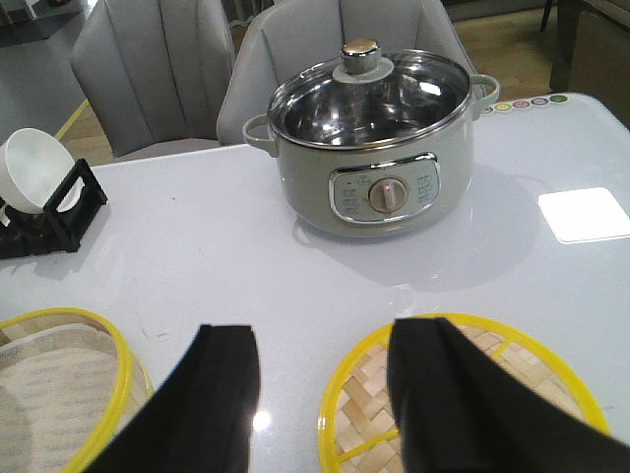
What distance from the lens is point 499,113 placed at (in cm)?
75.9

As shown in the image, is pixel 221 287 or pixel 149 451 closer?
pixel 149 451

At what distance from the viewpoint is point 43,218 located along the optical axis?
0.67 meters

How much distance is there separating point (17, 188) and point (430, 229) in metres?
0.52

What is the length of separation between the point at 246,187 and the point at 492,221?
1.146ft

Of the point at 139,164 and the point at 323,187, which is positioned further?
the point at 139,164

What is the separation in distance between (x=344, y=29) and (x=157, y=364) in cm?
67.2

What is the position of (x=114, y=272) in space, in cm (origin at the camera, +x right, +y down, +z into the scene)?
(-25.3, 6.1, 62.7)

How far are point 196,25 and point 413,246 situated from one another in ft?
3.25

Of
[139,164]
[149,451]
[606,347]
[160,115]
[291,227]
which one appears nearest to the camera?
[149,451]

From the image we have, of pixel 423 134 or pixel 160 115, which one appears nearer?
pixel 423 134

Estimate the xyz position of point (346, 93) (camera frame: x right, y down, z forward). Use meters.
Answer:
(0.040, -0.149, 0.550)

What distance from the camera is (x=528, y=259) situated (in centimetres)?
52.6

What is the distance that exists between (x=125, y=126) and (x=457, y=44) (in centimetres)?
102.5

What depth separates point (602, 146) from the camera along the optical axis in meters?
0.66

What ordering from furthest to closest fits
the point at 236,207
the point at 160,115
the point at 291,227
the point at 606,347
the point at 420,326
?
the point at 160,115 > the point at 236,207 > the point at 291,227 > the point at 606,347 > the point at 420,326

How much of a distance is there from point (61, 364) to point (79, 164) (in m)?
0.33

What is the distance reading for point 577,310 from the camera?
46.8 centimetres

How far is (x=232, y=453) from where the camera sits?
0.08 metres

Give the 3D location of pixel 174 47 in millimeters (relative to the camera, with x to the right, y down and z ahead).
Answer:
(-380, -491, 1354)

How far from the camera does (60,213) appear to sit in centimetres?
66.1

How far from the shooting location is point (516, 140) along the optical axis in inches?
27.45

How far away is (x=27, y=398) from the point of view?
1.506ft
